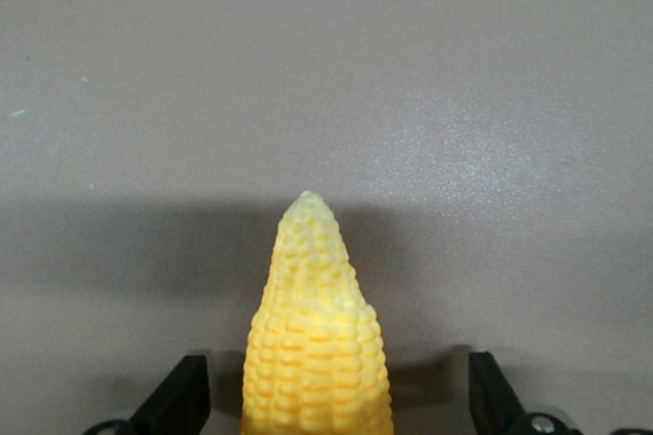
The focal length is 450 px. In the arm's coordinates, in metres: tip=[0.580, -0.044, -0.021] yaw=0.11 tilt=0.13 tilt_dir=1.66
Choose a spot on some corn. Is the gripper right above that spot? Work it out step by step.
Corn: pixel (316, 412)
Spot straight below the gripper: (340, 361)
Offset right in the image ≈ -0.003 m
Offset up in the image ≈ 0.003 m
Image right, in the arm's axes = (cos(yaw), sin(yaw)) = (cos(0.11), sin(0.11)) = (0.994, 0.110)
Image up, in the arm's axes = (-sin(yaw), cos(yaw)) = (-0.110, 0.994)
Move = offset right · image right + offset up · image up = -0.003 · (0.994, 0.110) + 0.003 · (-0.110, 0.994) = (-0.003, 0.003) m
Target = tip + move = (0.580, -0.044) + (-0.003, 0.003) = (0.577, -0.041) m
Length of the move = √((-0.003)² + 0.003²) = 0.004 m
Lined up (within 0.02 m)? 0.004 < 0.02, so yes
